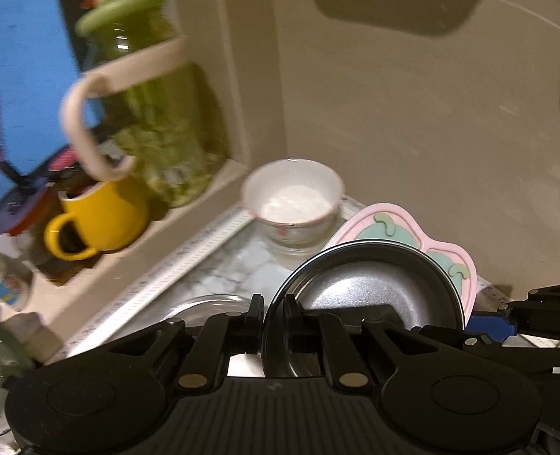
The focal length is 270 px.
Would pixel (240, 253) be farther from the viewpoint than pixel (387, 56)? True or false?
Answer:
true
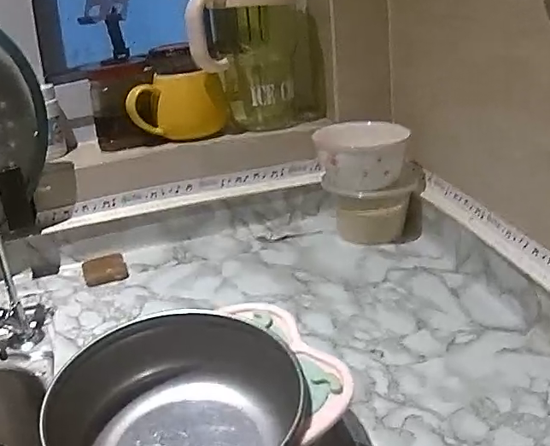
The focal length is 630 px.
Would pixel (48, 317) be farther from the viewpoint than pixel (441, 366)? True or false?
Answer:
true
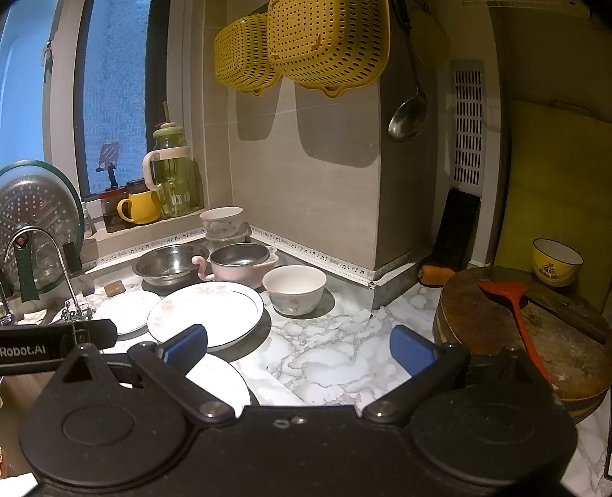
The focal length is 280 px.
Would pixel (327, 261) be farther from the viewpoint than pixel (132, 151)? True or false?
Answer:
false
